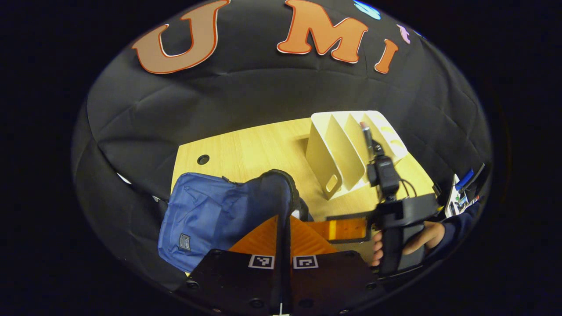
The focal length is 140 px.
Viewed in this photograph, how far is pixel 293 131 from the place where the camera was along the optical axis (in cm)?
68.0

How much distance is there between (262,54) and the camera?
32.6 cm

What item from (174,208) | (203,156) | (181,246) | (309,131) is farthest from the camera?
(309,131)

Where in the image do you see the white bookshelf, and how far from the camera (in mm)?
(347, 149), 423 mm

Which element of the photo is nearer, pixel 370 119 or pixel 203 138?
pixel 370 119

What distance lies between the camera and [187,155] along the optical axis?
1.810 feet

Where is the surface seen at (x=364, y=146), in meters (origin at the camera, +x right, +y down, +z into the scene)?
(0.308, -0.060, 0.450)

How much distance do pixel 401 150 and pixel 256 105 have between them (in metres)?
0.636

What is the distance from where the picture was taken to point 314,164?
500 millimetres

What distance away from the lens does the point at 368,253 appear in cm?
29.5

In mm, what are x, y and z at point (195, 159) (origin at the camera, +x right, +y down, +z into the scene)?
(-375, -4, 536)

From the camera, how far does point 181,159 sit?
536 millimetres

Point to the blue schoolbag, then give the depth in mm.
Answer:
(206, 215), 293 mm

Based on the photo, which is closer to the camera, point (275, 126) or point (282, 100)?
point (282, 100)

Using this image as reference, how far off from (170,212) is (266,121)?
591mm

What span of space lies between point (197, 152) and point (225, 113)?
0.242 metres

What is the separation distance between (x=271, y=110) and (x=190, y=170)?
465 mm

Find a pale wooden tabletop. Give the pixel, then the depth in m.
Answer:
[246,149], 0.588 m

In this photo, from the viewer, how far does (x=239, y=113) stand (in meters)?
0.556

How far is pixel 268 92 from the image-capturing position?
0.500 m
